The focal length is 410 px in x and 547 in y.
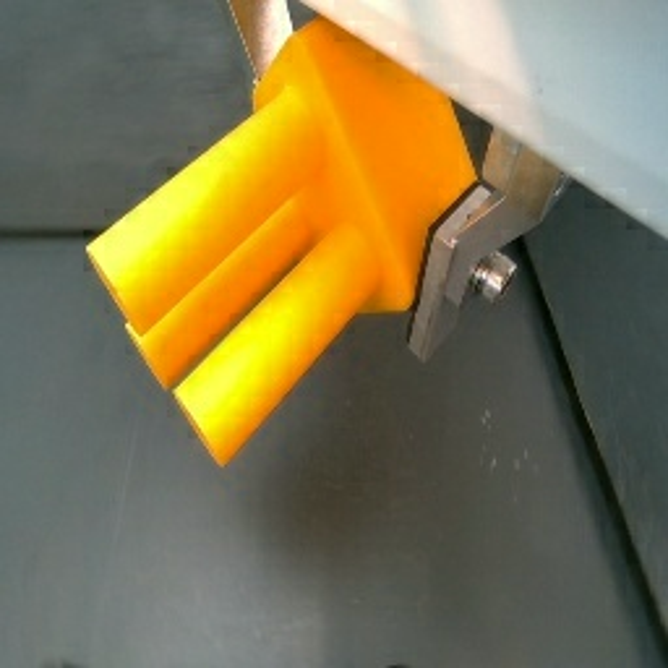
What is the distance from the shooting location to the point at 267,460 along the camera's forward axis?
0.715 ft

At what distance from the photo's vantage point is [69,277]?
27.5 cm

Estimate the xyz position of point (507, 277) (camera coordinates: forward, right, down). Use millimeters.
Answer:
(109, 49, -12)

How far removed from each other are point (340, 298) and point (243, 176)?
0.035 m

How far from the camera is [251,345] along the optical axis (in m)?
0.103

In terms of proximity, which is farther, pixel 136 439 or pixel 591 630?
pixel 136 439

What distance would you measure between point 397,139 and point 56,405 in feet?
0.722

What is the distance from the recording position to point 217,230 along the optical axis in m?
0.097

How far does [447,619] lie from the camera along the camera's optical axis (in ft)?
0.604

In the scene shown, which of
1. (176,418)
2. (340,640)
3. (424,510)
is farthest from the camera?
(176,418)

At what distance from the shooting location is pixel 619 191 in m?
0.061

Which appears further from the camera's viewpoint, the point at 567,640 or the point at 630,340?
the point at 630,340

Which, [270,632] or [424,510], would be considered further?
[424,510]

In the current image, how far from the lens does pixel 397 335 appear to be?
25.8 centimetres

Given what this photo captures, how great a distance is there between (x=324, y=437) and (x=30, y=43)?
0.273 metres

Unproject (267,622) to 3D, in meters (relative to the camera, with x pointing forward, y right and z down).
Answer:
(0.182, -0.026, 0.096)

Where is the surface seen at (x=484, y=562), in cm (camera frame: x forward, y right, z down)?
(19.6, 7.6, 8.2)

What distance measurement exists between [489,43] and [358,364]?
190 mm

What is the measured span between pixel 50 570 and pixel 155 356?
14.2 cm

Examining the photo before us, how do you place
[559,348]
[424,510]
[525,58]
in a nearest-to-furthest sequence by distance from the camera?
[525,58] → [424,510] → [559,348]

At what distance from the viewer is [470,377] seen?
0.245 meters

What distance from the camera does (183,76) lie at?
0.893 feet

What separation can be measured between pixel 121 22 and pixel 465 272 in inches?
10.72
